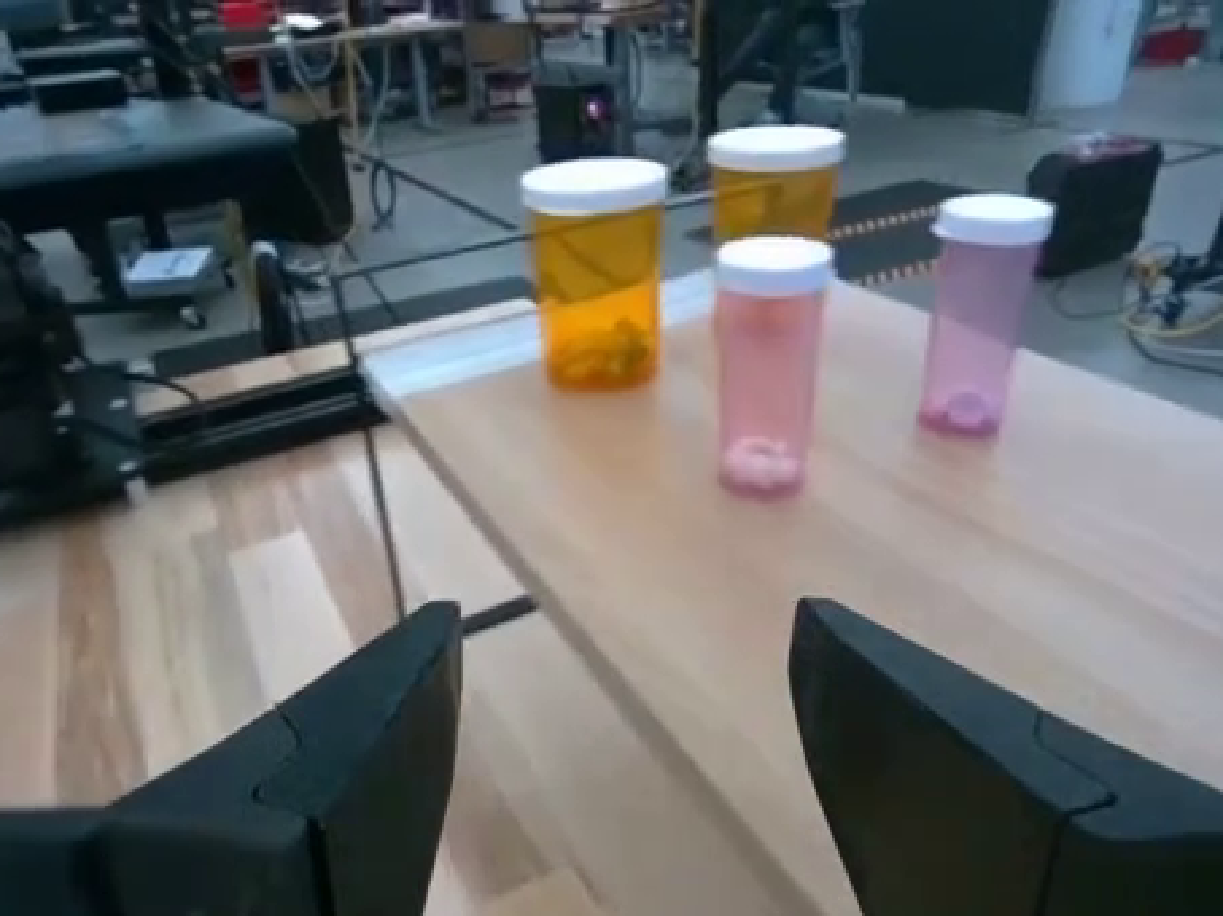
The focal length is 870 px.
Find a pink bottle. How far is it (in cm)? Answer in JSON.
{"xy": [771, 268], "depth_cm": 20.0}
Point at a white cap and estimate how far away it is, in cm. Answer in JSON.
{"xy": [987, 219], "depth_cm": 21.8}
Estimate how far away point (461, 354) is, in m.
0.33
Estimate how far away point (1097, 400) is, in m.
0.26
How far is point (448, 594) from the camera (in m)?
0.44
